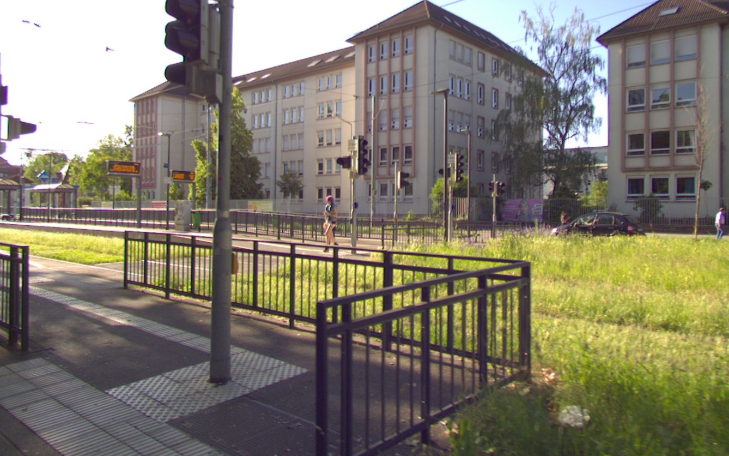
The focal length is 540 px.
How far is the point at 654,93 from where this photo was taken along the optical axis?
41.9 meters

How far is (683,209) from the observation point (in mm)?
38285

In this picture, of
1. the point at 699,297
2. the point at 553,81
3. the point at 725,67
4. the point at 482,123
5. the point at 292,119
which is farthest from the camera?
the point at 292,119

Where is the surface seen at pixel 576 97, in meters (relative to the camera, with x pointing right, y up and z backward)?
(17.09, 10.23, -43.35)

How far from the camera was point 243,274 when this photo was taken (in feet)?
34.4

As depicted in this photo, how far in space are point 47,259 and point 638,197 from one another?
4402 centimetres

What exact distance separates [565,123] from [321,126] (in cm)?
2866

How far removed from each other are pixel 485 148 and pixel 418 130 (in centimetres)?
1038

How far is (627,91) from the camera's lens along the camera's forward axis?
40.6 m

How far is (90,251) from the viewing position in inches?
663

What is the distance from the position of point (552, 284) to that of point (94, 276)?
28.1 ft

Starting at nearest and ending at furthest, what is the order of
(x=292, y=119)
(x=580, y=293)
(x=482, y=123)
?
(x=580, y=293)
(x=482, y=123)
(x=292, y=119)

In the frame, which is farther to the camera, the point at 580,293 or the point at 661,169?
the point at 661,169

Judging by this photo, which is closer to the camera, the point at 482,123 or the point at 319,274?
the point at 319,274

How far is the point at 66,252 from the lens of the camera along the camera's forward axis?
16100mm

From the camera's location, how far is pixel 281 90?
6830cm

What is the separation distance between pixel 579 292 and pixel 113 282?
7.92 m

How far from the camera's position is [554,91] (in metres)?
39.2

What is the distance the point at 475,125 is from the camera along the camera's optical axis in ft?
174

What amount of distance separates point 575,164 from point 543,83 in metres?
6.41

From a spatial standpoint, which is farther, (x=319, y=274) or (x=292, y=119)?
(x=292, y=119)

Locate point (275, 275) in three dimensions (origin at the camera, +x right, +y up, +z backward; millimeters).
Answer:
(-1748, -900, -10768)

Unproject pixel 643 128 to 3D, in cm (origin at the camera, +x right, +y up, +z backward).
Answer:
(2057, 714, -3977)
